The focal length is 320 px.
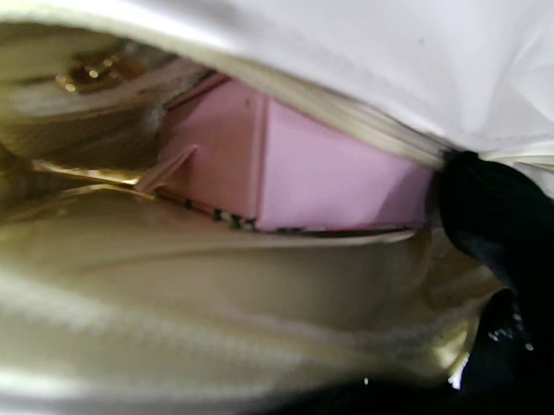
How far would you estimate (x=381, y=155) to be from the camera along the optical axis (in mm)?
72

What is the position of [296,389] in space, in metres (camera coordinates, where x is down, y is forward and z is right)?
(0.037, 0.064, 0.004)

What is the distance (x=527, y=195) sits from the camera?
6.3 cm

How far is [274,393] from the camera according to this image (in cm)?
6.3

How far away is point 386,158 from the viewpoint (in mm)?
73

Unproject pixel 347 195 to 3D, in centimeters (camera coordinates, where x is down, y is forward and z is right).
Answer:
(-0.3, 7.2, 1.7)

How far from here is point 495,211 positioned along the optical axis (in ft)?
0.212

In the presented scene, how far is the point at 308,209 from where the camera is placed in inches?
2.72

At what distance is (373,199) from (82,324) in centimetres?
6.3

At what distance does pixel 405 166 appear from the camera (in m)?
0.075

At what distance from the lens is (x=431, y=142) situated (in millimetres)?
75

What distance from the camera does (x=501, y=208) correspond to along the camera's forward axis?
0.064 meters

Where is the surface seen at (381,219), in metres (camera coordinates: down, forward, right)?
(0.003, 0.077, 0.026)
